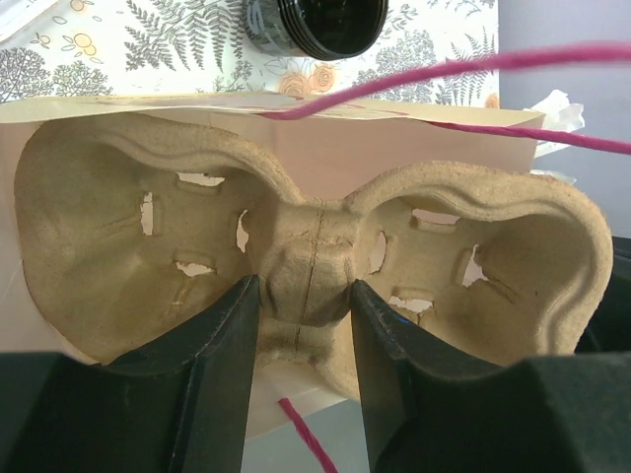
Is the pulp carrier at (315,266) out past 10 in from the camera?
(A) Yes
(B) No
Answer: B
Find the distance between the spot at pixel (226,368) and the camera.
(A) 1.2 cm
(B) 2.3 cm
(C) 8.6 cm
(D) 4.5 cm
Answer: C
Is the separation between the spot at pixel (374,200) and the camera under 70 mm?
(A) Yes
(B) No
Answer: B
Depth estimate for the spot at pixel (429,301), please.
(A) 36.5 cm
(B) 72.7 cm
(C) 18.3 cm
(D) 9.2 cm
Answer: C
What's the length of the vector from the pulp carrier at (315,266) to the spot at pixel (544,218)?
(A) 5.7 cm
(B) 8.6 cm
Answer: B
